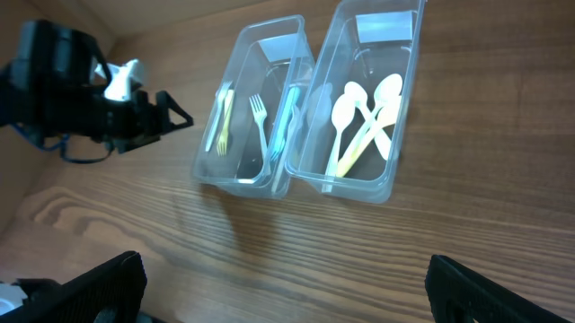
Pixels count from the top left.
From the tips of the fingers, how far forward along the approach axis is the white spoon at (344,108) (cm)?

40

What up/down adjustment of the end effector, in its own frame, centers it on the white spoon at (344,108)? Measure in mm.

48 down

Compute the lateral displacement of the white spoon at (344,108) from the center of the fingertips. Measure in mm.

95 to the right

